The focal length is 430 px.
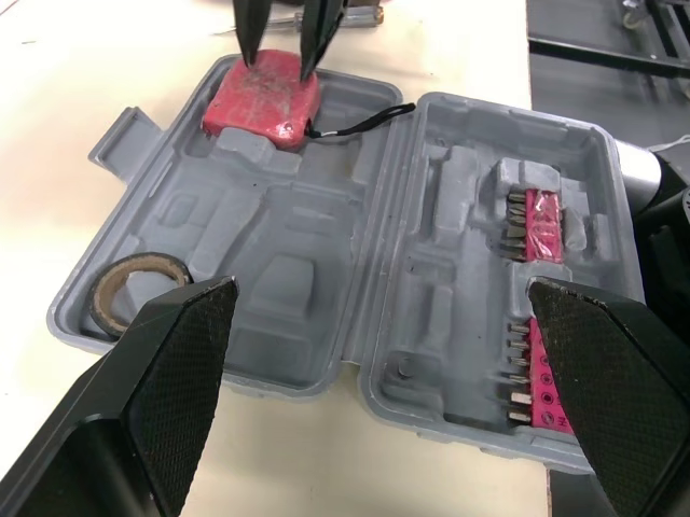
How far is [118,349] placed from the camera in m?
0.065

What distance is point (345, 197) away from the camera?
228 mm

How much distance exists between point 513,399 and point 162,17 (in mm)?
354

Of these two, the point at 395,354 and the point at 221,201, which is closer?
the point at 395,354

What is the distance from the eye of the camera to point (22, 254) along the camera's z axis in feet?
0.671

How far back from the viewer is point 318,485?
0.158 metres

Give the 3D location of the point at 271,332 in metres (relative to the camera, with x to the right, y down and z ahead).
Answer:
(-0.032, 0.031, 0.183)

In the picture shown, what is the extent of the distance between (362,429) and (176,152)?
17.1cm

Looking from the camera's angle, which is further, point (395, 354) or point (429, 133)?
point (429, 133)

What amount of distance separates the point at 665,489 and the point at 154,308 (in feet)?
0.278

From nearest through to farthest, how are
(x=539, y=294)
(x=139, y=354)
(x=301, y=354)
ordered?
(x=139, y=354), (x=539, y=294), (x=301, y=354)

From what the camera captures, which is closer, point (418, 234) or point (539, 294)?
point (539, 294)

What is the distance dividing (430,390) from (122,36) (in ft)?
1.066

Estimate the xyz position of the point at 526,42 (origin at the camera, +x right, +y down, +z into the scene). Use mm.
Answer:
(150, -180, 348)

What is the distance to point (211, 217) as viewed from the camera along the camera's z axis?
0.210 metres

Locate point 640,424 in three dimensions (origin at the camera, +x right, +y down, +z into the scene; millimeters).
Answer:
(45, 25, 65)

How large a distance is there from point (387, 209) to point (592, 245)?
0.107 metres

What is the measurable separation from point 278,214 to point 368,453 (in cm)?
12.1

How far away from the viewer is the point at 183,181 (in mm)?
226

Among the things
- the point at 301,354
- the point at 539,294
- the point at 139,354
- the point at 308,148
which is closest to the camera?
the point at 139,354

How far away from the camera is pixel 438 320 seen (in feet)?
0.628

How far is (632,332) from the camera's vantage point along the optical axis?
6.8 cm

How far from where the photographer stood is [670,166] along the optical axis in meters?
0.349
